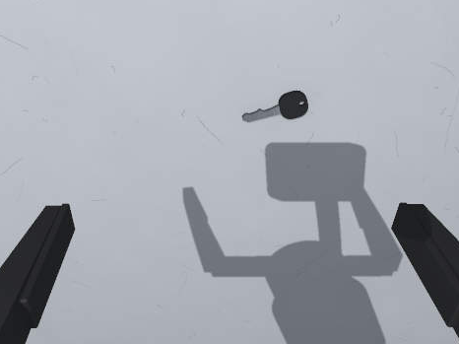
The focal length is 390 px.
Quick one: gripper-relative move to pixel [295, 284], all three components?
7.3 cm right, 20.3 cm down, 13.3 cm forward
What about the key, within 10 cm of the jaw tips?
nope
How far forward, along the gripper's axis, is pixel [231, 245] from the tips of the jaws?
13.2 cm
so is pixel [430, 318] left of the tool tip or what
nope
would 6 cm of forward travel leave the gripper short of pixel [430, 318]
yep
